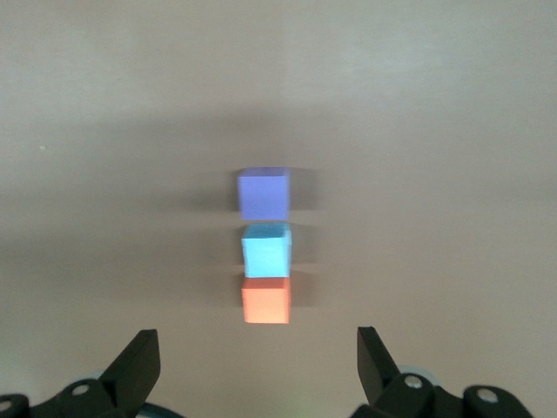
<question>Can you estimate how far pixel (489,357) is from pixel (332,116)? (in mm)</question>
<answer>I'd say 487 millimeters.</answer>
<question>Compared with pixel (332,116), is pixel (432,395) closer to the camera? True or false?</question>
<answer>true</answer>
<question>Camera-to-pixel (127,384) range? (in mm)</question>
<answer>Looks like 118 millimeters.</answer>
<question>Given pixel (489,357) and pixel (93,77), return the one farther from the camera.</question>
<answer>Pixel (489,357), I'd say.</answer>
<question>What's the camera's distance to pixel (265,59)? (in mm)</question>
<answer>Maybe 440 millimeters.</answer>
<question>need distance pixel (432,395) to pixel (265,59)
(in mm)</question>
<answer>Close to 430 millimeters.</answer>
<question>Kindly provide the distance between pixel (426,294) and pixel (127,384). (in mm)</question>
<answer>Straight line: 514 millimeters.</answer>
